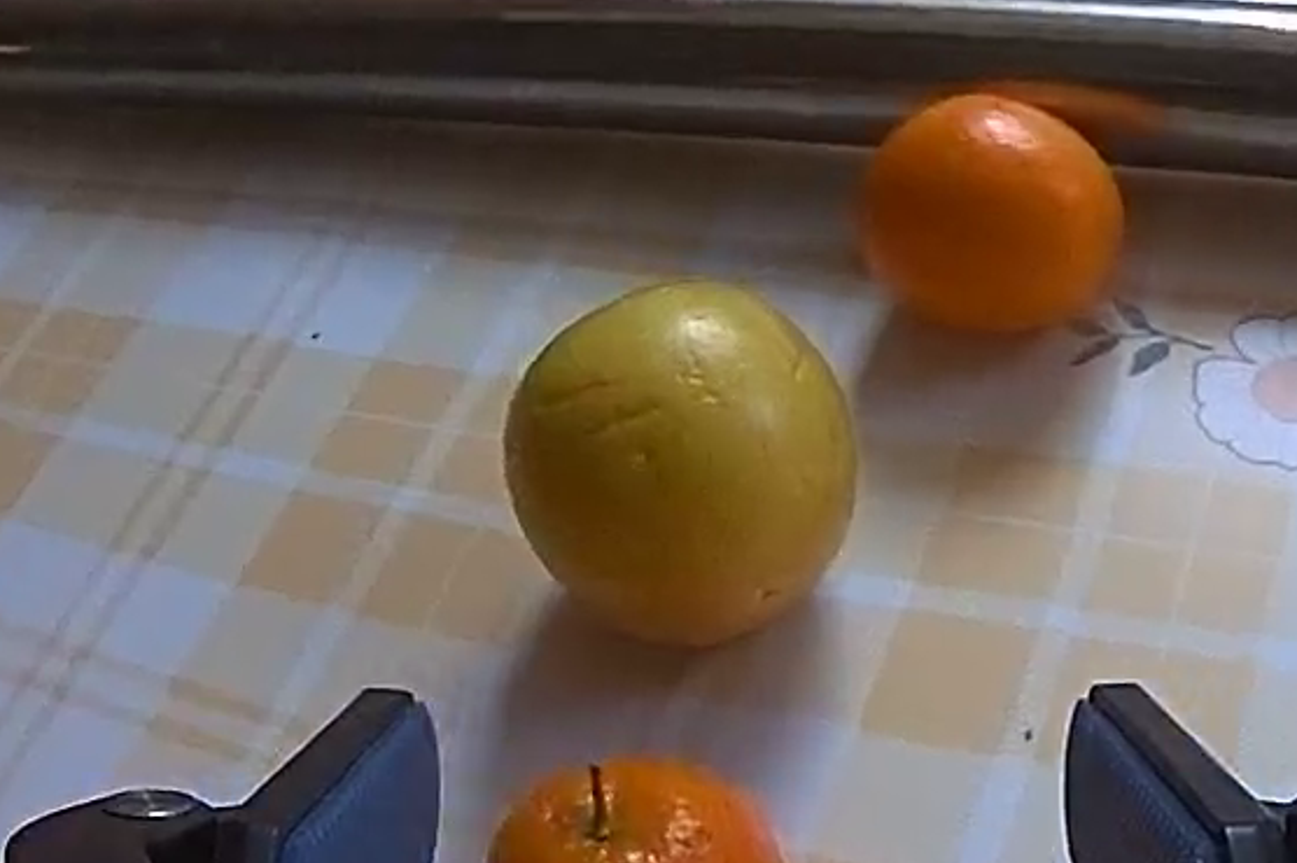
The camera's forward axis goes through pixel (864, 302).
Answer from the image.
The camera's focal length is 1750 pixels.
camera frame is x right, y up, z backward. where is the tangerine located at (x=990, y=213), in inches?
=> 1.4, 0.6, -9.8
